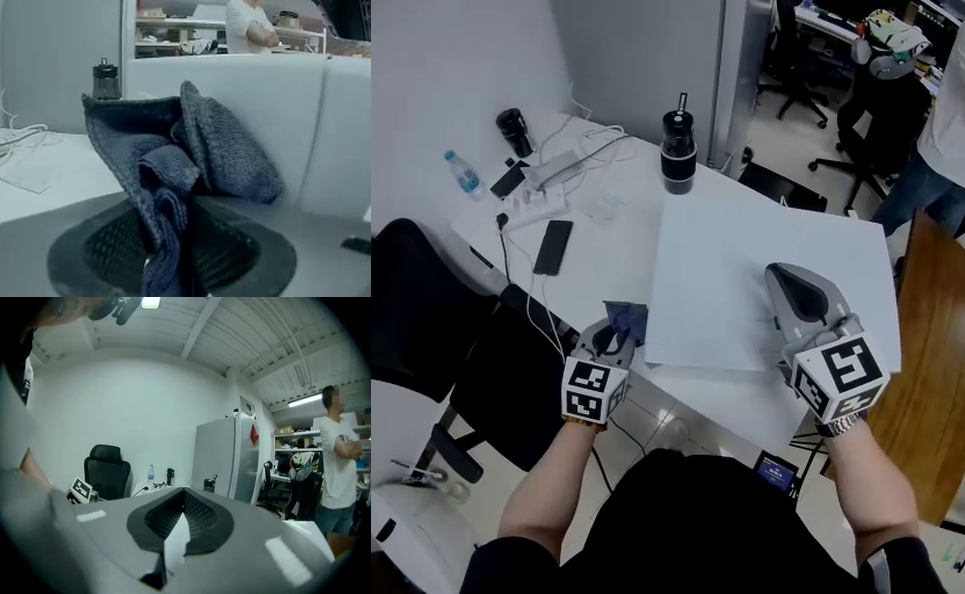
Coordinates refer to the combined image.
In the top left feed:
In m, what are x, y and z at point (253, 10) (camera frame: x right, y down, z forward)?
(0.518, -0.948, 1.061)

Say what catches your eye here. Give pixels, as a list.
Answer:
- blue-grey cloth (183,155)

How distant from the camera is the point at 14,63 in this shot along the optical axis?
0.50 metres

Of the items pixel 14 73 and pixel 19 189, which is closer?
pixel 19 189

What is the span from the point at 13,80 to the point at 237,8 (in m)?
1.38

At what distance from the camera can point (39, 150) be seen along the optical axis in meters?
0.48

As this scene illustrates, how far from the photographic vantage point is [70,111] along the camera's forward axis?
0.64 metres

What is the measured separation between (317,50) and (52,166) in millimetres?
4677

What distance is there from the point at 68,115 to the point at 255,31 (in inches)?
46.55

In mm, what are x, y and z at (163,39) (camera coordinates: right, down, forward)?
(-402, -2063, 3132)

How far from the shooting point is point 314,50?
3.23 m

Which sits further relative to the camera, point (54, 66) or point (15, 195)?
point (54, 66)

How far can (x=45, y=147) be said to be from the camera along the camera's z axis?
0.51 m

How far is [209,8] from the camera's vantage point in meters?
3.24

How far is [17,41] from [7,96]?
235 millimetres

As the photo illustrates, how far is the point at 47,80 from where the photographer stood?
57.1cm

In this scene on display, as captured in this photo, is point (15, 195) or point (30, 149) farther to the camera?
point (30, 149)

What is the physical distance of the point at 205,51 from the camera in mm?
1311
